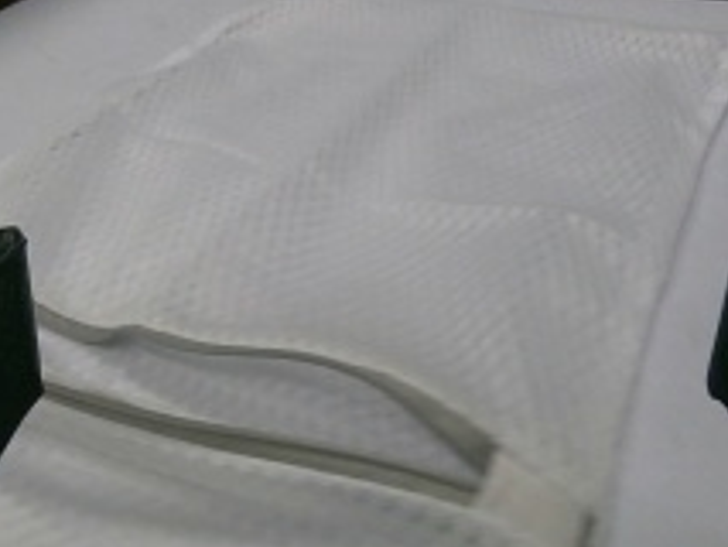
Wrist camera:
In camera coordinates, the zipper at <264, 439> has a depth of 20.1 centimetres.
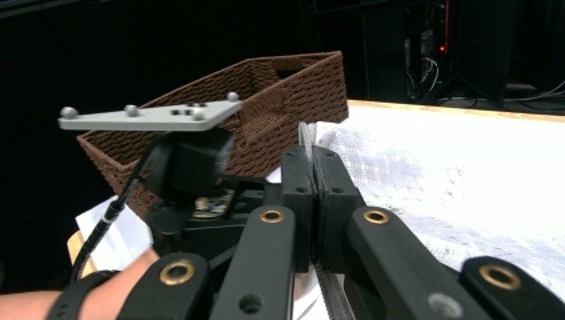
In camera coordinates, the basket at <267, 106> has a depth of 39.9 centimetres.
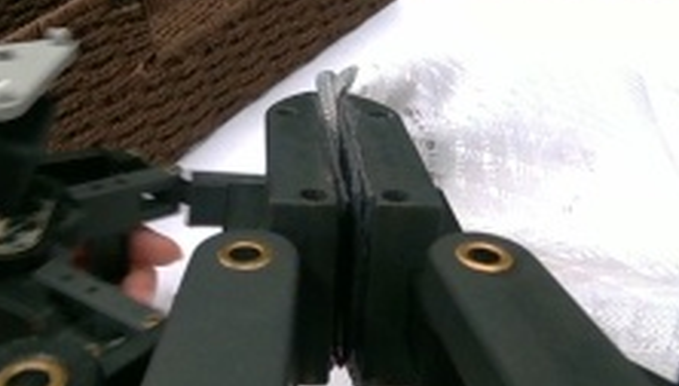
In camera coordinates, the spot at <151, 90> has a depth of 37.4 centimetres.
